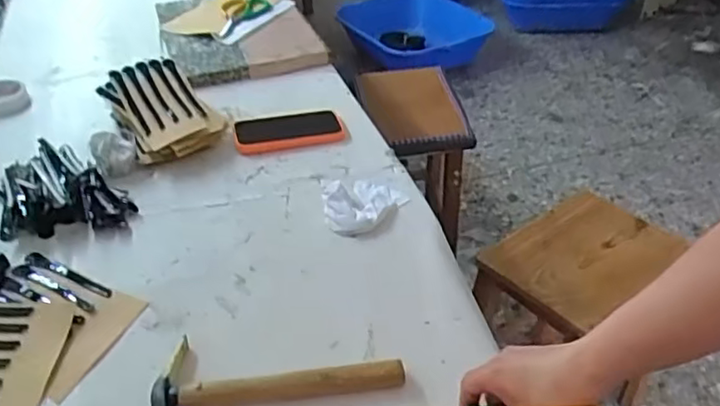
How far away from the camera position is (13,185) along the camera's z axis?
84.0 cm

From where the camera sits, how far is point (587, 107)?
2.58 metres

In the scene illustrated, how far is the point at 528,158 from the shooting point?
2.25m

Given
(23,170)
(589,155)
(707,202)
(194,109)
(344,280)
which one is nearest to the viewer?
(344,280)

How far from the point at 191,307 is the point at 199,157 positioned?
0.933ft

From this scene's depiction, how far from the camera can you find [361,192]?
0.90m

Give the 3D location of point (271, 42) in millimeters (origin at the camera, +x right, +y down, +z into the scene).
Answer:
(-166, -299, 1215)

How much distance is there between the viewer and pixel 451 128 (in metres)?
1.76

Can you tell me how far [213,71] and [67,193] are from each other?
386 mm

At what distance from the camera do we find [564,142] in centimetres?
233.8

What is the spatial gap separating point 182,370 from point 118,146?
390mm

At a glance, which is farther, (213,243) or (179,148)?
(179,148)

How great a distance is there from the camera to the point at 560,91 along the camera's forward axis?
2.71m

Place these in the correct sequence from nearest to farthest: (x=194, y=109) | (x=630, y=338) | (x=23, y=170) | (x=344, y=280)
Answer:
(x=630, y=338) < (x=344, y=280) < (x=23, y=170) < (x=194, y=109)

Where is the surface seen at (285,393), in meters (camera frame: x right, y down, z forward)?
(-0.072, 0.183, 0.626)

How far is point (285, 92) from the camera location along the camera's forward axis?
3.602 ft

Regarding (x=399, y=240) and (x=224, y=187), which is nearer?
(x=399, y=240)

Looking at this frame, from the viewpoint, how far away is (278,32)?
4.094 feet

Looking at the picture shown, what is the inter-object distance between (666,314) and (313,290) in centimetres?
40.2

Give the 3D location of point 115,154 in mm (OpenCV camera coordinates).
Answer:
(-342, -68, 912)

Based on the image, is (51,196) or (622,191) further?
(622,191)

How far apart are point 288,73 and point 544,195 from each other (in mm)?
1181

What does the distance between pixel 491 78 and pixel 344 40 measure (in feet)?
2.15
